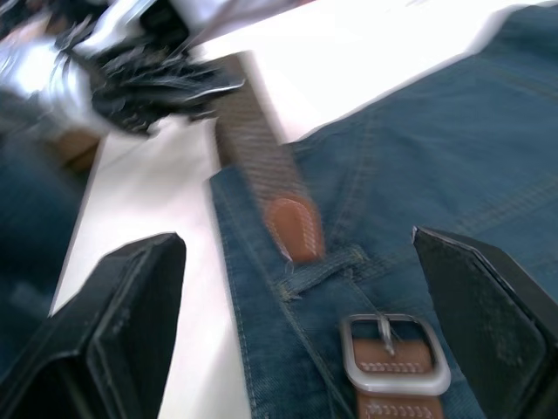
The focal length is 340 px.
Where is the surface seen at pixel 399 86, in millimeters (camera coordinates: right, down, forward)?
(119, -117, 328)

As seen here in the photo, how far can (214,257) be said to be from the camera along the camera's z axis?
247 millimetres

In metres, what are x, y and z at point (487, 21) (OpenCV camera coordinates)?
(0.232, -0.204, 0.367)

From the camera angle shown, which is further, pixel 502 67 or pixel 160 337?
pixel 502 67

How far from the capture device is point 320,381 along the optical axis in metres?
0.16

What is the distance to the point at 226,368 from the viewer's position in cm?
19.1

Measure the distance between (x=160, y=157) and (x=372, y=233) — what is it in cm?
24.0

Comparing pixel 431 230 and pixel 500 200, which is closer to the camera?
pixel 431 230

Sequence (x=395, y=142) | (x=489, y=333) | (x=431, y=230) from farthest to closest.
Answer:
(x=395, y=142) > (x=431, y=230) > (x=489, y=333)

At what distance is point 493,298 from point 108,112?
26.6 centimetres

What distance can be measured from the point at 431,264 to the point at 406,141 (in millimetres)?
193

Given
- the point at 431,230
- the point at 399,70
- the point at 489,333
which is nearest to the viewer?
the point at 489,333

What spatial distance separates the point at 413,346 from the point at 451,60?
301mm

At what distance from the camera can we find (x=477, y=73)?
0.30m

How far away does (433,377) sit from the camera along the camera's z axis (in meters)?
0.13

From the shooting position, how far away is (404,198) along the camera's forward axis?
22.8cm

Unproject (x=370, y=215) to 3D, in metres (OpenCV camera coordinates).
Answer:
(0.062, 0.005, 0.224)

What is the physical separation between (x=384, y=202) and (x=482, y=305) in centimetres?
16.4

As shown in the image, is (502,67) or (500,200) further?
(502,67)

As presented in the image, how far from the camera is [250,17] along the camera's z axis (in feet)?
1.88

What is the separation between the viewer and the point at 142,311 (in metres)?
0.07

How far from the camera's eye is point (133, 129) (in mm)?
272

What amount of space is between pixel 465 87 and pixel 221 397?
0.999 ft
